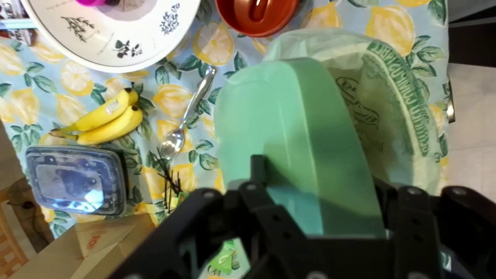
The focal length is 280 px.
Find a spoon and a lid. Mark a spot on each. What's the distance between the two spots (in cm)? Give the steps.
Spoon: pixel (173, 143), depth: about 56.5 cm
Lid: pixel (74, 173), depth: about 57.4 cm
Gap in the image plane: about 20.9 cm
Depth gap = 57.4 - 56.5 = 0.9 cm
Total distance = sqrt(gap in the image plane^2 + depth gap^2) = sqrt(20.9^2 + 0.9^2) = 20.9 cm
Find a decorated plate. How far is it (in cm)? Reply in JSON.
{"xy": [116, 39], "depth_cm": 52.1}
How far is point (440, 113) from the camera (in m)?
0.474
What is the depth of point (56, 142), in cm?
61.2
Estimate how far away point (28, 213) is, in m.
1.059
